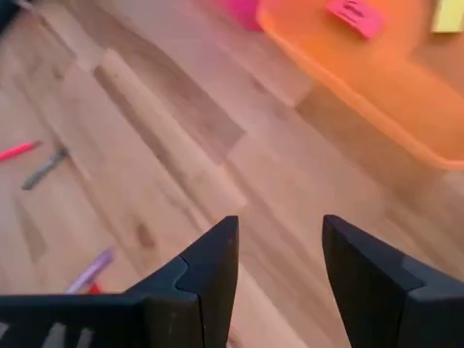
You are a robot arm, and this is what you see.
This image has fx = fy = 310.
Suppose this picture is shown in an ordinary, unmirrored preview. Does the red eraser seen at x=361, y=15 appear on the right or left side of the yellow eraser seen at x=449, y=19?
left
Which side of the yellow eraser seen at x=449, y=19 would I tap, left or right as seen in the image, to move it farther from the red eraser seen at x=361, y=15?
left
